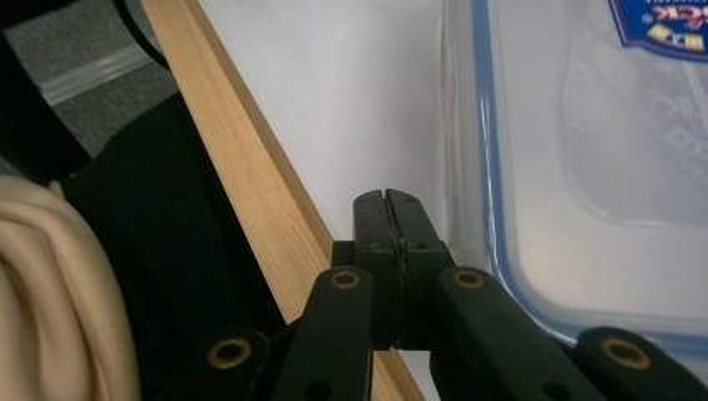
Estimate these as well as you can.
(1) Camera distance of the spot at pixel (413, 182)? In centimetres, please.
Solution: 16.2 cm
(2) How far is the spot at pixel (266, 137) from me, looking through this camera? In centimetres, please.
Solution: 18.0 cm
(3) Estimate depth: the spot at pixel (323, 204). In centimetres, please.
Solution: 16.0 cm
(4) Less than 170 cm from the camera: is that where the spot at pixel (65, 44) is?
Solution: yes
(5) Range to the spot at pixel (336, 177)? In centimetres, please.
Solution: 16.5 cm
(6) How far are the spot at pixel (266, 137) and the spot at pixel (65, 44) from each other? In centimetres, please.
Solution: 119.5 cm
